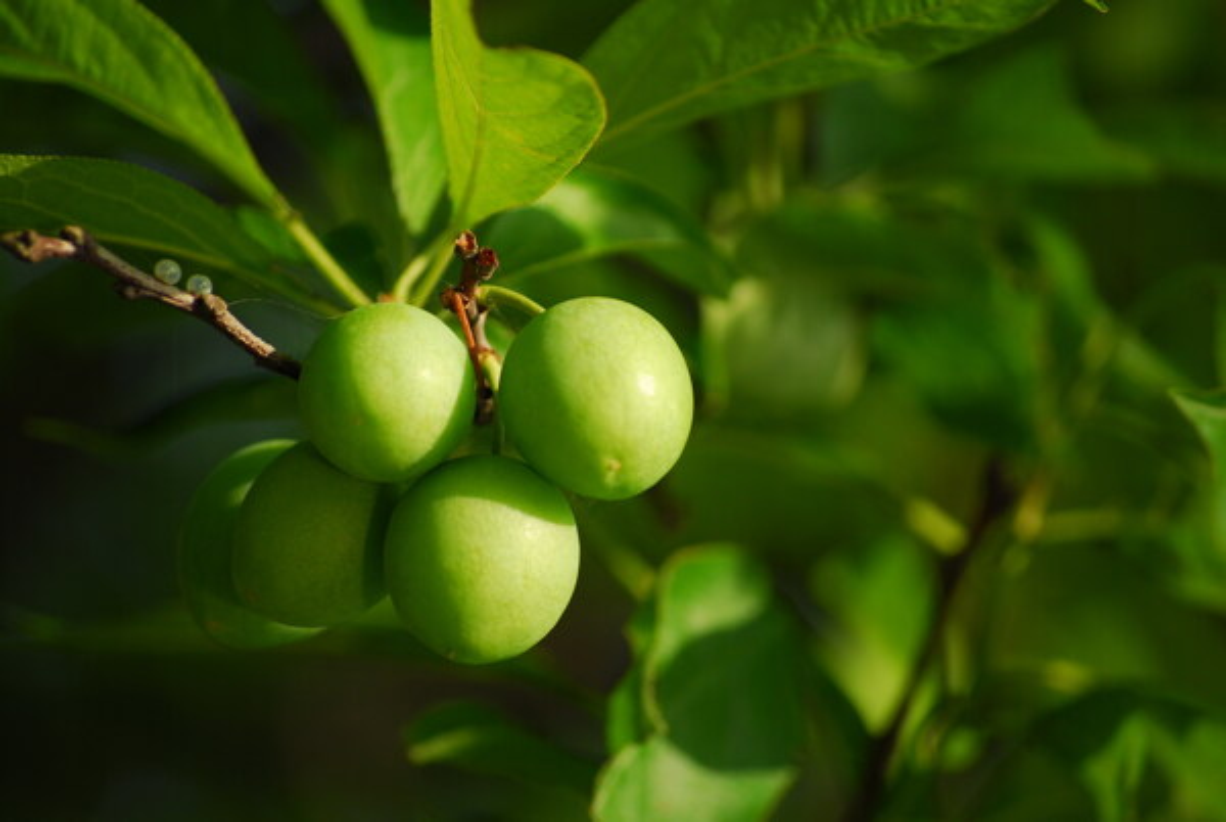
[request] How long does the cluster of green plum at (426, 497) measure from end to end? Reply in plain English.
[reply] In the real world, the longest dimension of the cluster of green plum at (426, 497) is about 7.4 cm.
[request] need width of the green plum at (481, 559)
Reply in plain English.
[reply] A grasp on the green plum at (481, 559) requires a jaw opening of about 2.8 cm.
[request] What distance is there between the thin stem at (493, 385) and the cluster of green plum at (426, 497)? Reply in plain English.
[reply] The thin stem at (493, 385) and the cluster of green plum at (426, 497) are 2.3 cm apart.
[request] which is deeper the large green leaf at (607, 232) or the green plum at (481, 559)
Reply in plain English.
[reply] For the large green leaf at (607, 232) versus the green plum at (481, 559), the deeper object is the large green leaf.
